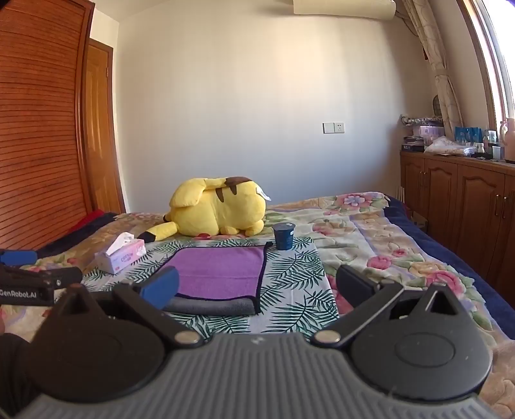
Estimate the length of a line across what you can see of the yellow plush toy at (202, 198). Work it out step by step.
Real size ≈ 21.8 cm
Edges: (201, 178), (205, 233)
Size in the image = √((205 - 201)² + (233 - 178)²) = 55 px
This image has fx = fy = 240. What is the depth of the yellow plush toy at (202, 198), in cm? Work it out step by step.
Depth = focal length × real size / size in the image = 240 × 21.8 / 55 = 95.1 cm
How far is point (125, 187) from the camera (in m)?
2.057
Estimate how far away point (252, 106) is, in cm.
176.8
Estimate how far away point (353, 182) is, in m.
1.832
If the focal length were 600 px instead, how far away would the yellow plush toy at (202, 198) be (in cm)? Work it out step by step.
Depth = focal length × real size / size in the image = 600 × 21.8 / 55 = 237.8 cm
